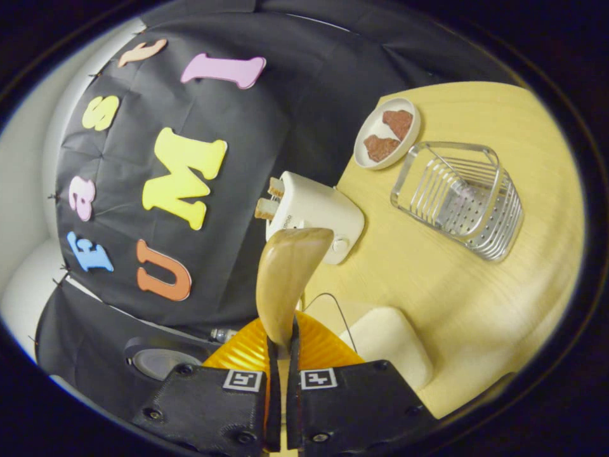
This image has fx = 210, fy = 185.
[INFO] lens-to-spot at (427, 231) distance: 24 cm
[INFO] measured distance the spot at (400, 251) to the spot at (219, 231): 59 cm
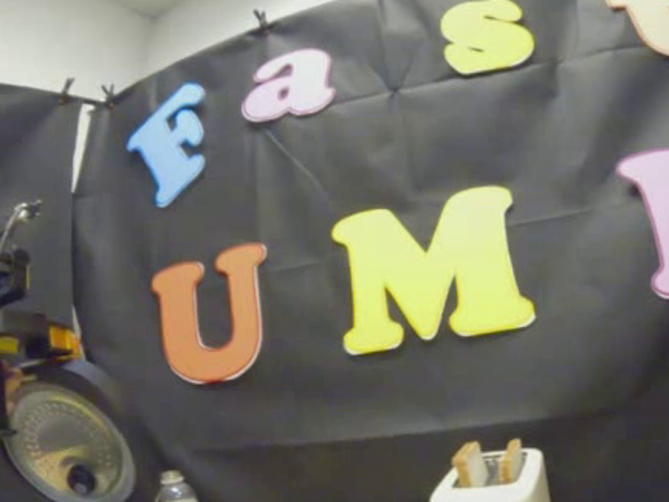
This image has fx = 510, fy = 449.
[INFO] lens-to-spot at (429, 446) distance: 79 cm
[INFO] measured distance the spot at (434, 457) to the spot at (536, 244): 46 cm
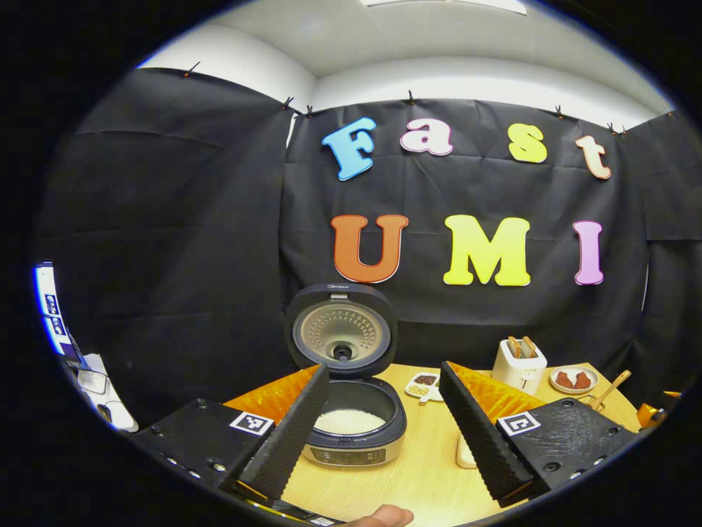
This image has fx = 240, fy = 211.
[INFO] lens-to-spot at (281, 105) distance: 91 cm
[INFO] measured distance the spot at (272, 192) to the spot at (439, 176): 71 cm
